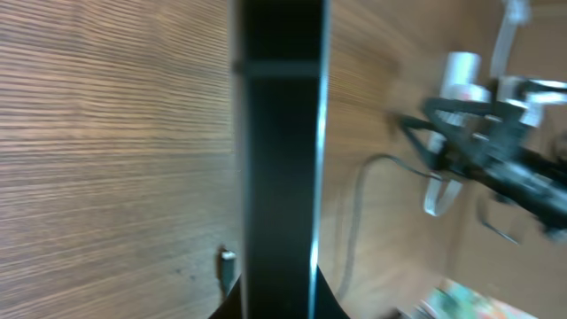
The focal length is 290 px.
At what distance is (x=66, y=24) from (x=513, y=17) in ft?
2.933

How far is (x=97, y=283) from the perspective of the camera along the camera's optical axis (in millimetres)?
176

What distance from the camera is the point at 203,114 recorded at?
0.658ft

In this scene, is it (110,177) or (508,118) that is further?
(508,118)

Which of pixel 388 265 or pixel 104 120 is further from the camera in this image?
pixel 388 265

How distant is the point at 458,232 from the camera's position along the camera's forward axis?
81.1 centimetres

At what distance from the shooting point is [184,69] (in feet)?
0.606

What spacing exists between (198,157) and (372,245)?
330 millimetres

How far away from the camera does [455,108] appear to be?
293 millimetres

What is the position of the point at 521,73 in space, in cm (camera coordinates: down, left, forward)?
(-21.8, -59.2, 70.8)

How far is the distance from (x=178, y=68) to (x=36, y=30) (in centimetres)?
6.9

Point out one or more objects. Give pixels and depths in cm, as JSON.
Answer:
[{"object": "phone", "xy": [279, 150], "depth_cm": 5.2}]

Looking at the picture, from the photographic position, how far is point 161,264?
20.3 centimetres

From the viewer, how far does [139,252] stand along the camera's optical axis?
19.0 centimetres

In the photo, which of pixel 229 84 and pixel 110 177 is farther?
pixel 229 84

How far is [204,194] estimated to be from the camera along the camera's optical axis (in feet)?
0.705

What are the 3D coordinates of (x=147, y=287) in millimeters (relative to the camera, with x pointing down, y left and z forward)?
(89, 95, 199)

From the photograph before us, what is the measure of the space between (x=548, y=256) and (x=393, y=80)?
0.695 meters
